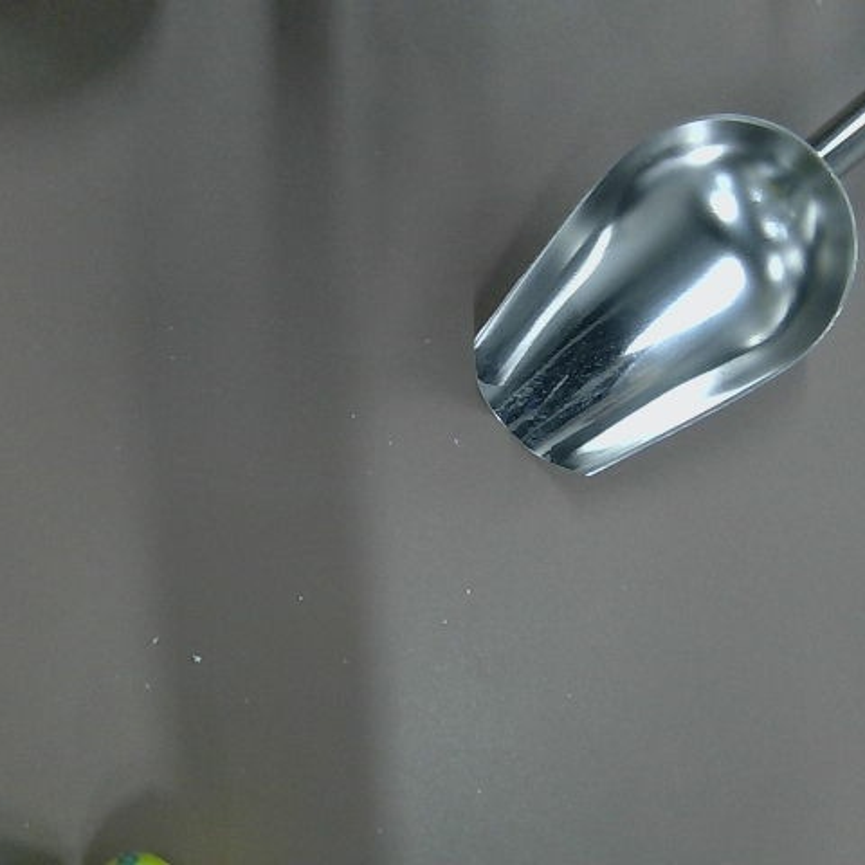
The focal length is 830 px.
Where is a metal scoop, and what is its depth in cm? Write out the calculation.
Position in the image: (669, 287)
Endpoints: (675, 126), (848, 285)
Size in the image = √((848 - 675)² + (285 - 126)²) = 235 px
Actual size ≈ 8.4 cm
Depth = focal length · actual size / size in the image = 830 · 8.4 / 235 = 29.7 cm
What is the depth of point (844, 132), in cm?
29.3
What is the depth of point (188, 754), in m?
0.357
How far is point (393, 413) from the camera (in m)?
0.343
